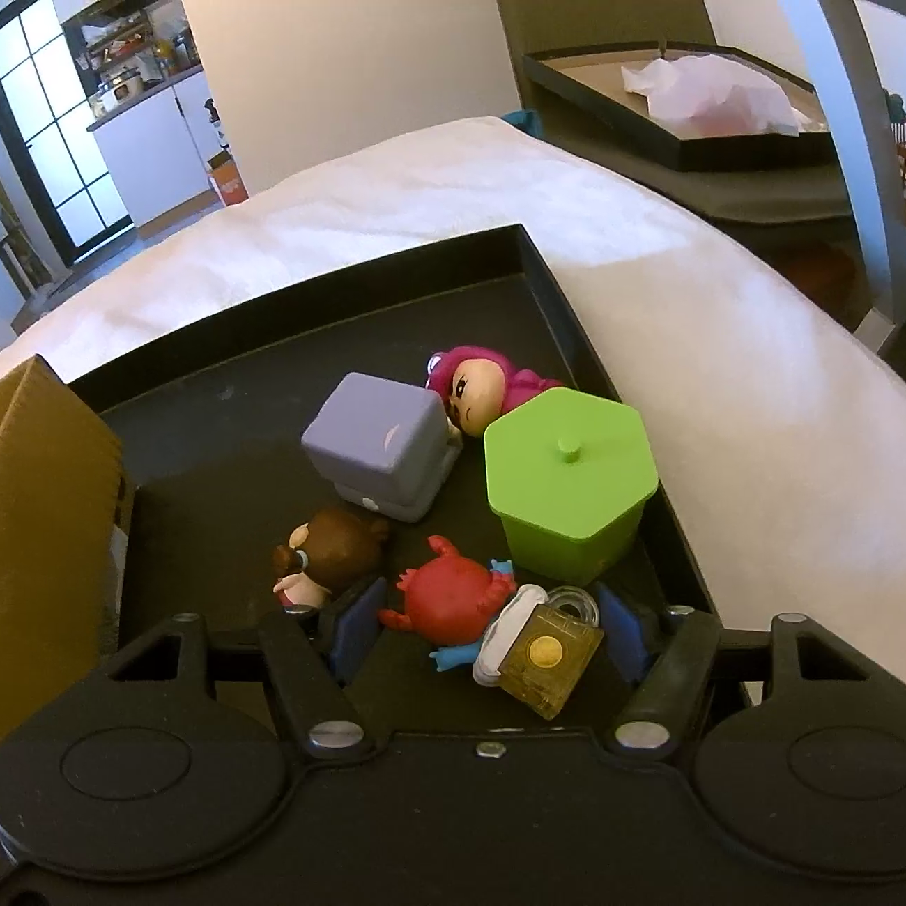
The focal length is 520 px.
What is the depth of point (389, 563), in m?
0.182
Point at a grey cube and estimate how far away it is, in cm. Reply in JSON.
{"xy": [377, 438], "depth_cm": 16.9}
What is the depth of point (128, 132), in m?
1.603
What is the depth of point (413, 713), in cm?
14.7
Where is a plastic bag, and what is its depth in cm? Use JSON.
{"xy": [718, 95], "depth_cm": 36.7}
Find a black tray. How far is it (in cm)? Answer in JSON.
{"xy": [737, 152], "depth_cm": 38.4}
